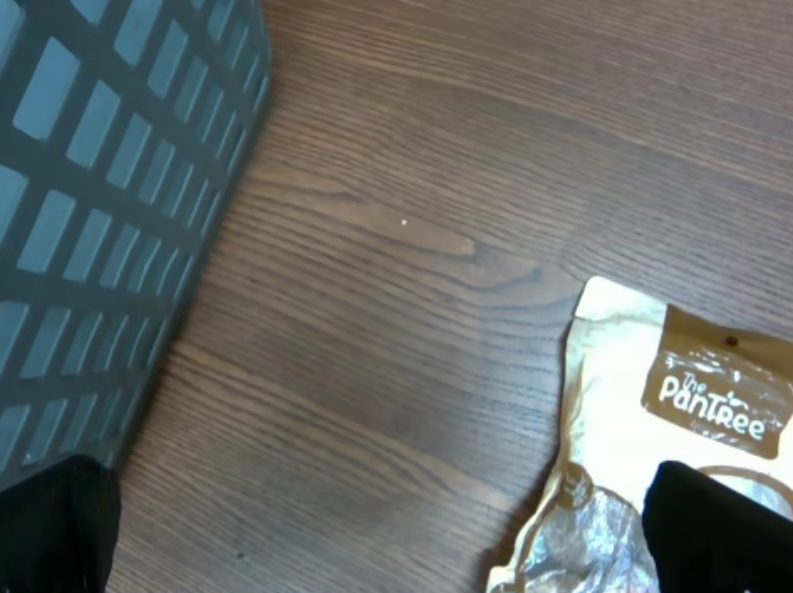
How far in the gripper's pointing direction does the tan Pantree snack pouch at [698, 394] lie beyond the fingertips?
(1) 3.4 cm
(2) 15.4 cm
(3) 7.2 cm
(2) 15.4 cm
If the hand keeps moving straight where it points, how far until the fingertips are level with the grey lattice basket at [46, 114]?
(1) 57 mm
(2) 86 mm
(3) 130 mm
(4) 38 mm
(2) 86 mm
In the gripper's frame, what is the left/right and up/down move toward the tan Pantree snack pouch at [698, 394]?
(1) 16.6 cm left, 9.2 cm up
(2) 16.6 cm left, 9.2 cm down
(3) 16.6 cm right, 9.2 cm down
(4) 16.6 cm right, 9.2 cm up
(3) 16.6 cm right, 9.2 cm down
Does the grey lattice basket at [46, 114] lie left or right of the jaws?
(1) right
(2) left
(2) left
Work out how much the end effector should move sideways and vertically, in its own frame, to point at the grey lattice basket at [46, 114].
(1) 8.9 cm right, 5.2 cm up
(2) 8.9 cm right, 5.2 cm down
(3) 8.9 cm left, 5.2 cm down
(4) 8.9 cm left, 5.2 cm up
(4) 8.9 cm left, 5.2 cm up
